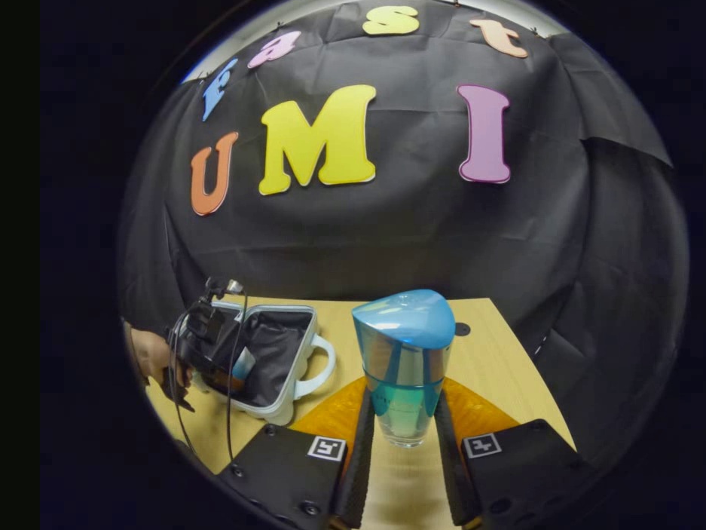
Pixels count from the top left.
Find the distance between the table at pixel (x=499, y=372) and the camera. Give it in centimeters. 37.4 centimeters.
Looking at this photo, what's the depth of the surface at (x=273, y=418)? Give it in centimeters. 30.6 centimeters.
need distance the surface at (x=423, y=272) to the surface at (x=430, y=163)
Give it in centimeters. 34.6 centimeters.
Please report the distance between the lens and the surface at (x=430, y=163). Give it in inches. 20.3 inches.
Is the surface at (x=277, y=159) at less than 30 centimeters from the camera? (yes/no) No.
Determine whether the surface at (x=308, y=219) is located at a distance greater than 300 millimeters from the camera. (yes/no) Yes.
